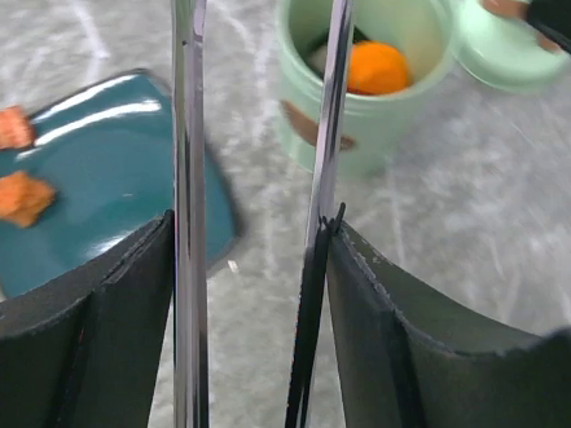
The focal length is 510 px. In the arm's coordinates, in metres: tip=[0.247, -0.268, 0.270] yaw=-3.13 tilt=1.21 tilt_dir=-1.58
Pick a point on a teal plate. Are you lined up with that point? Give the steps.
Teal plate: at (101, 150)
Spot straight below the gripper: (251, 295)
Gap right in the picture ≈ -0.125 m
Gap up in the picture ≈ 0.113 m
Picture right, in the arm's axes = (cos(yaw), sin(yaw)) = (cos(-3.13), sin(-3.13)) = (-1.000, -0.012)
Picture up, in the arm's axes = (-sin(yaw), cos(yaw)) = (0.012, -1.000)
Move = gap right × picture right + gap up × picture up = -0.125 × (-1.000, -0.012) + 0.113 × (0.012, -1.000) = (0.126, -0.112) m
Goal = tip + move = (0.247, -0.268) + (0.126, -0.112) = (0.373, -0.380) m
Distance to move = √(0.126² + (-0.112)²) = 0.169 m
Lined up (within 0.02 m)? 0.169 ≥ 0.02, so no
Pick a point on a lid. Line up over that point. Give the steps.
Lid: at (501, 53)
Spot straight below the gripper: (251, 295)
Gap right in the picture ≈ 0.209 m
Gap up in the picture ≈ 0.201 m
Picture right, in the arm's axes = (cos(yaw), sin(yaw)) = (cos(-3.13), sin(-3.13)) = (-1.000, -0.012)
Picture up, in the arm's axes = (-sin(yaw), cos(yaw)) = (0.012, -1.000)
Move = gap right × picture right + gap up × picture up = 0.209 × (-1.000, -0.012) + 0.201 × (0.012, -1.000) = (-0.207, -0.204) m
Goal = tip + move = (0.247, -0.268) + (-0.207, -0.204) = (0.040, -0.472) m
Distance to move = √((-0.207)² + (-0.204)²) = 0.291 m
Lined up before moving (within 0.02 m)? 0.291 ≥ 0.02, so no
